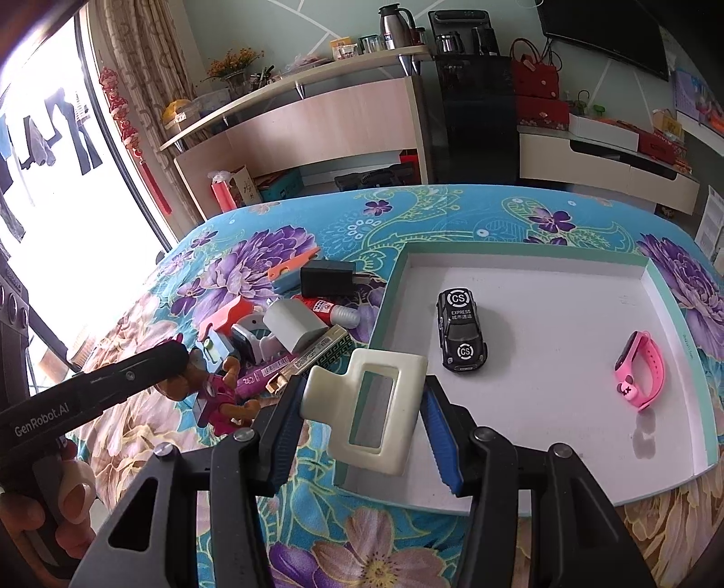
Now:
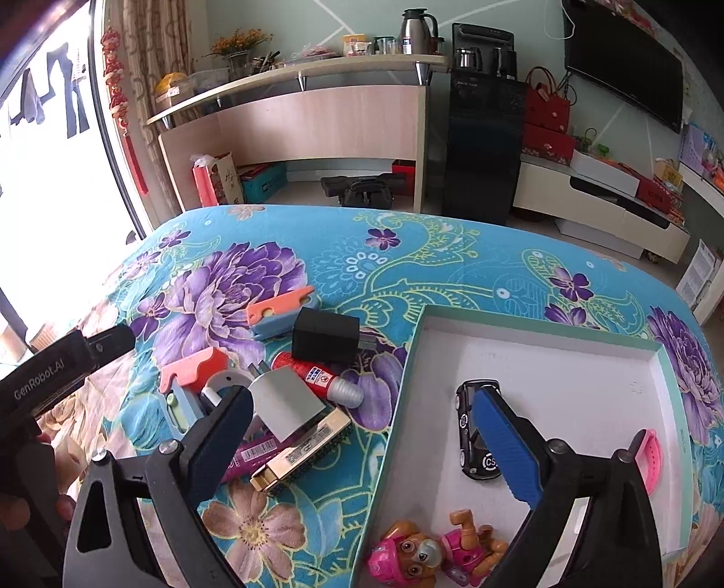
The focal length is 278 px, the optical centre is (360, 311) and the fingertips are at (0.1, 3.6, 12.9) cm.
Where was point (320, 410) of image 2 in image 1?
[323, 327]
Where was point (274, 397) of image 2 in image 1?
[283, 312]
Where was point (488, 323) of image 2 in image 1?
[463, 252]
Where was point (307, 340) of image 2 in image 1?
[311, 279]
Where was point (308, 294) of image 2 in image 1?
[316, 253]
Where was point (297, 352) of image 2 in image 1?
[305, 292]
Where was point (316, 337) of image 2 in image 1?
[318, 275]
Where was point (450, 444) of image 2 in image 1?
[432, 349]
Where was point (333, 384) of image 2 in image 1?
[334, 310]
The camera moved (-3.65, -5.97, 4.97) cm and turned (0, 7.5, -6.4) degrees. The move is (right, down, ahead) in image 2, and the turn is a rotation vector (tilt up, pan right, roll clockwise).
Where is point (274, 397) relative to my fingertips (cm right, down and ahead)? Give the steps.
Match in image 1: (283, 312)
Lens distortion: small
Corrected for the turn = (283, 312) rotated by (0, -7.5, 6.4) degrees = (243, 301)
Parallax in y = 301 - 397 = -96 px
Pixels from centre = 301 - 311 = -10 px
Depth = (focal length * move down - pixels from centre * move ahead) / parallax = (278 * (-5.97) - (-10) * 4.97) / (-96) = (-1659.66 - (-49.7)) / (-96) = -1609.96 / (-96) = 16.8 cm
Right of the camera ~ -5.6 cm
Down from the camera ~ 5.6 cm
Offset = (right, down, depth) - fingertips = (-5.6, 5.6, 16.8) - (0.1, 3.6, 12.9) = (-5.7, 2.0, 3.9) cm
Between the fingers? no
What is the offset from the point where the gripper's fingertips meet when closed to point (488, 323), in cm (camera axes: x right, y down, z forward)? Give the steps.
Match in image 1: (463, 252)
Lens distortion: small
Corrected for the turn = (463, 252) rotated by (0, -7.5, 6.4) degrees = (429, 264)
Parallax in x = 429 - 488 = -59 px
Pixels from centre = 429 - 360 = 69 px
Depth = (focal length * move right - pixels from centre * move ahead) / parallax = (278 * (-3.65) - 69 * 4.97) / (-59) = (-1014.7 - 342.93) / (-59) = -1357.63 / (-59) = 23.0 cm
Right of the camera ~ 11.4 cm
Down from the camera ~ 1.1 cm
Offset = (right, down, depth) - fingertips = (11.4, 1.1, 23.0) - (0.1, 3.6, 12.9) = (11.3, -2.5, 10.1) cm
Between the fingers? no
